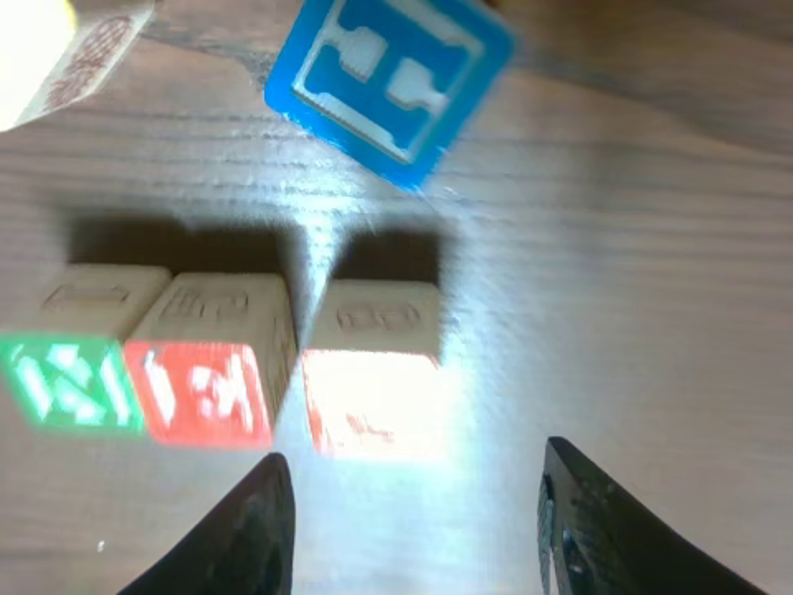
Is the green-faced cube at 56,346 leftward or rightward of the gripper? Answer in a sentence.
The answer is left.
Point the gripper at the green-faced cube at 56,346: going by the camera picture, up or down? Answer in a sentence.
Go up.
Looking down the gripper's axis, how far ahead of the tips is the green-faced cube at 56,346 in cm? Tell me briefly.
Looks like 3.0 cm.
